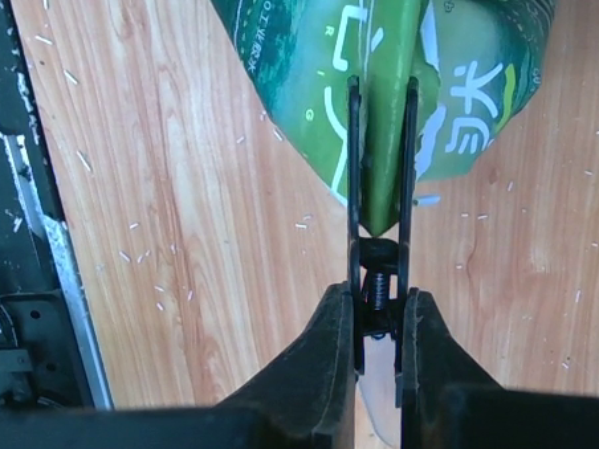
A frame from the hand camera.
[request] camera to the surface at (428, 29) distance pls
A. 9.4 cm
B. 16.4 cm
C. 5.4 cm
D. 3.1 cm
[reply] B.
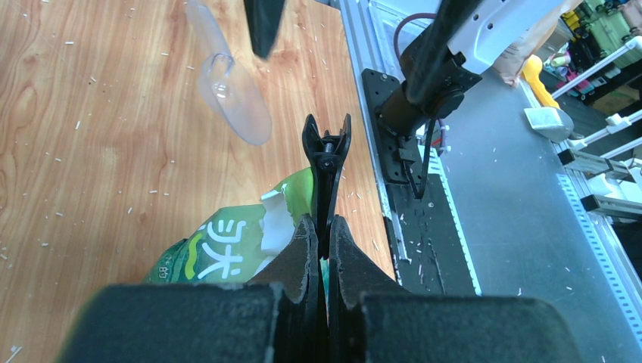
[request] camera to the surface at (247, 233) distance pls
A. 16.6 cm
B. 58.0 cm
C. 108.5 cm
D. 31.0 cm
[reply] A.
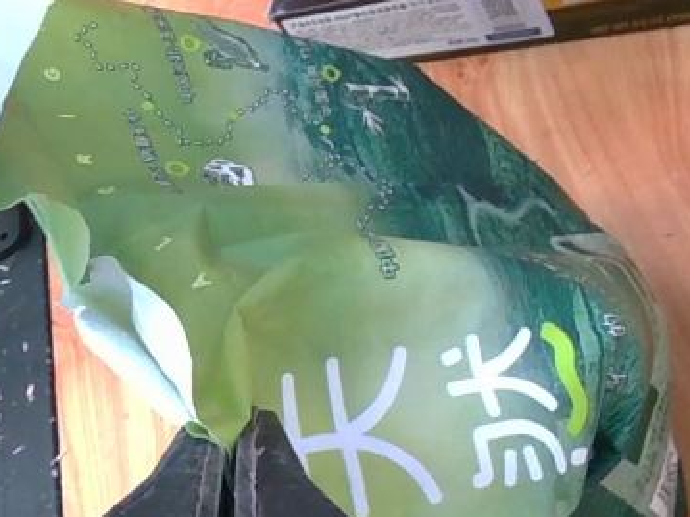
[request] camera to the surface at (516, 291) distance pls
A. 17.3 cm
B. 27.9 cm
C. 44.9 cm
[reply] A.
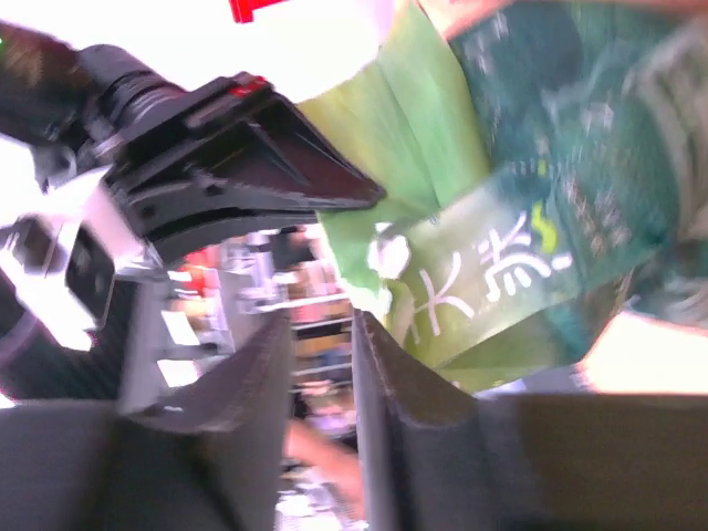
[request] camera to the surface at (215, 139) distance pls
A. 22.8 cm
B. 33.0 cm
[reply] A.
